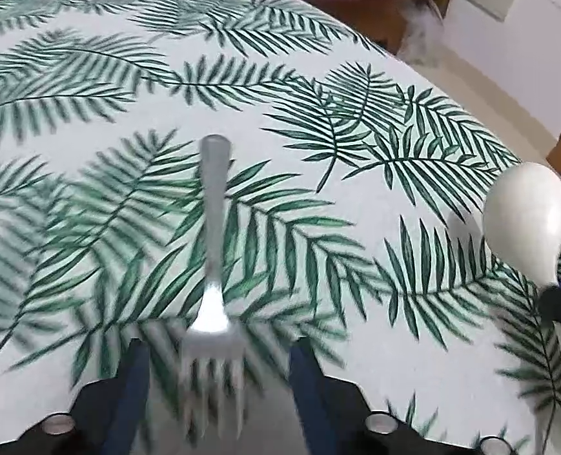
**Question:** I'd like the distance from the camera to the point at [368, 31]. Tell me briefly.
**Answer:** Depth: 38.7 inches.

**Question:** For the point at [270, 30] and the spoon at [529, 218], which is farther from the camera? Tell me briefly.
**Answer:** Farther: the point at [270, 30]

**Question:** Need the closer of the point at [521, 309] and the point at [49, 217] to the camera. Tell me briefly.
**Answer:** The point at [49, 217] is closest.

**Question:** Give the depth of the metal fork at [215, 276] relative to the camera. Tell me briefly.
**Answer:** 7.3 inches, roughly.

